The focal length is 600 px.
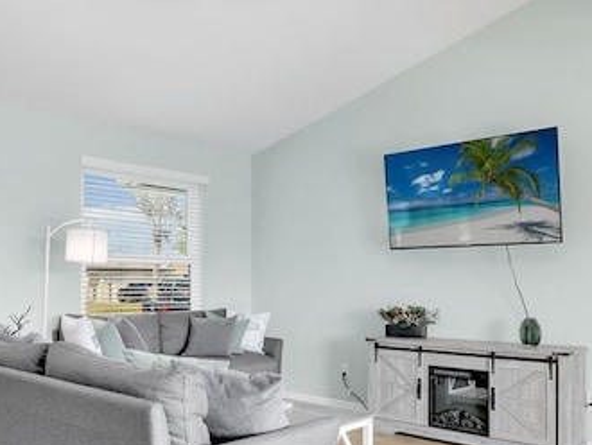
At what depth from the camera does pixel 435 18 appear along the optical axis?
15.0 ft

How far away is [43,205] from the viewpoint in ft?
15.3

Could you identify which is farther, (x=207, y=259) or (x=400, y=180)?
(x=207, y=259)

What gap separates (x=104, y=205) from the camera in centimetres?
519

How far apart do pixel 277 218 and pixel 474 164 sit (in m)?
2.22

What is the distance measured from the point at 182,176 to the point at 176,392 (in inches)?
155

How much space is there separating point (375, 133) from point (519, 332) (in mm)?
2063

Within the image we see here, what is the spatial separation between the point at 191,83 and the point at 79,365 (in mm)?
2998

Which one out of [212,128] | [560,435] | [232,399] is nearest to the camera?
[232,399]

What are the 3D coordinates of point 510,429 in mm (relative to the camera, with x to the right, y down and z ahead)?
(1409, 1370, 3898)

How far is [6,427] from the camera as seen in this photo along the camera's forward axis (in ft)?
8.16

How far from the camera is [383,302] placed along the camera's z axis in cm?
515

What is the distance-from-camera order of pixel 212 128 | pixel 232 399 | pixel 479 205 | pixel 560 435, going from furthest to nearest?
pixel 212 128 → pixel 479 205 → pixel 560 435 → pixel 232 399

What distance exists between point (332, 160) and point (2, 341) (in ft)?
11.5

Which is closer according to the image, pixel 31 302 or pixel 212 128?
pixel 31 302

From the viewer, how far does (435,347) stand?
424cm

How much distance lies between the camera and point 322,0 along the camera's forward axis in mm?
4094

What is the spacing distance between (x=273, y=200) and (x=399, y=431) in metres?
2.64

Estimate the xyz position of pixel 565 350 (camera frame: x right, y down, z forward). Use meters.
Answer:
(1.70, 0.82, 3.81)

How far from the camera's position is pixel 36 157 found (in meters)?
4.66

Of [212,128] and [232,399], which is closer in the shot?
[232,399]

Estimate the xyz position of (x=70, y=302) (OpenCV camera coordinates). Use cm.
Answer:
(-182, 65, 479)

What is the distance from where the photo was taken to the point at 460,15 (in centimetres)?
457
